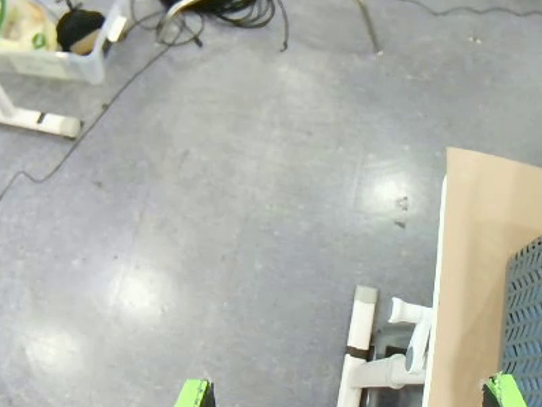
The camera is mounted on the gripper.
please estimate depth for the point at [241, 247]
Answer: About 137.1 centimetres
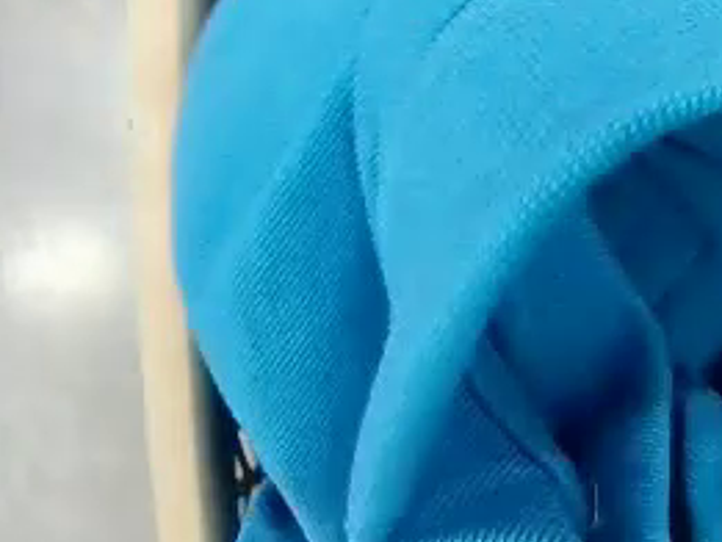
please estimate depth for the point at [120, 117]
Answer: About 127.2 centimetres
